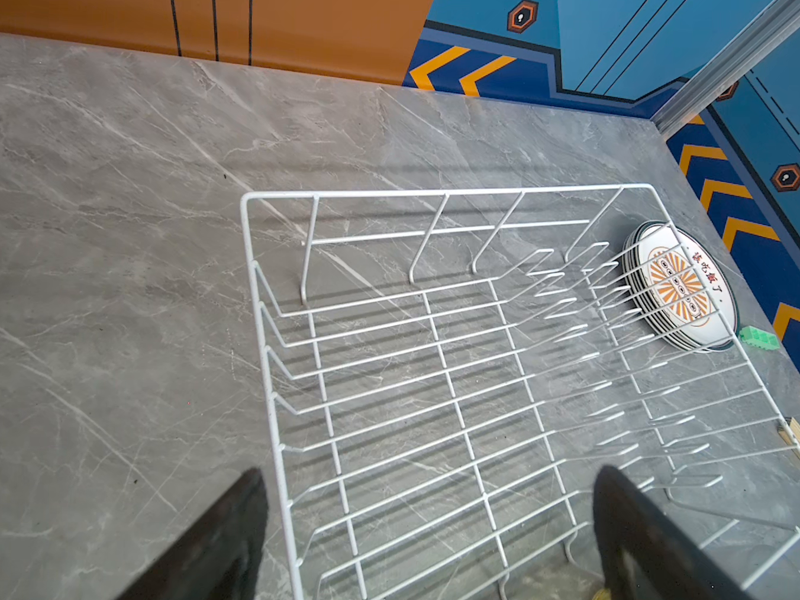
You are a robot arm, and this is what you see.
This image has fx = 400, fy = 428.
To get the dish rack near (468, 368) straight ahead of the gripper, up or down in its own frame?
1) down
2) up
1
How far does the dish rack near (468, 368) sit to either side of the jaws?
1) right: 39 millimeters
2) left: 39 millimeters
1
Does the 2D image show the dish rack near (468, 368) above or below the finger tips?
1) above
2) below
1
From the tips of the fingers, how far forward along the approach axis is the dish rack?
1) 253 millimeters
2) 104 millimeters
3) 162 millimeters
1
